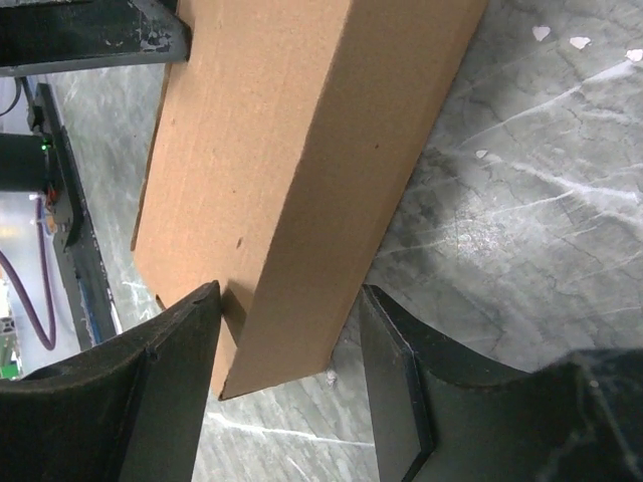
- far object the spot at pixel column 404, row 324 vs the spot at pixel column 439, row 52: spot at pixel column 439, row 52
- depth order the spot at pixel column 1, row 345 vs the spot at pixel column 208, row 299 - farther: spot at pixel column 1, row 345
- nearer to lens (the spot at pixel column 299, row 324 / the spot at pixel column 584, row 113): spot at pixel column 584, row 113
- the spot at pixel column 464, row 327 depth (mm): 143
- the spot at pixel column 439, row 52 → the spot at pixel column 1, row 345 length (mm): 954
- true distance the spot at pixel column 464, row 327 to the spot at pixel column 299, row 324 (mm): 57
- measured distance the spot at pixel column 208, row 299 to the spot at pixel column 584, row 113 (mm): 114
